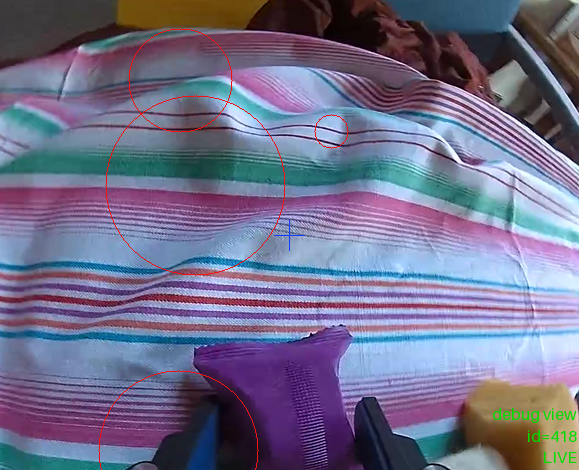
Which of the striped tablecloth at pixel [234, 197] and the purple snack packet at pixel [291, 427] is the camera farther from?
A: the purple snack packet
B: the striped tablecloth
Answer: B
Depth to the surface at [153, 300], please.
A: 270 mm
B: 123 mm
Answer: B
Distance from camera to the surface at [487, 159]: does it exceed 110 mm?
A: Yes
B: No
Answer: A
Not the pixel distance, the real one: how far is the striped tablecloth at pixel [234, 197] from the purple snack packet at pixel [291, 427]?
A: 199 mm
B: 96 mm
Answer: B
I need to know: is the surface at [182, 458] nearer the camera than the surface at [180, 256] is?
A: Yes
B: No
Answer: A
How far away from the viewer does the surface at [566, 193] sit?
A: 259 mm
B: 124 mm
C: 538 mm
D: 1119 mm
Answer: A
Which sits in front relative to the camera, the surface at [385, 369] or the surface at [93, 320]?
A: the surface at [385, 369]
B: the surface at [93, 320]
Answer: B
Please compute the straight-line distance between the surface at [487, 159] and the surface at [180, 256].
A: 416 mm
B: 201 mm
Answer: B
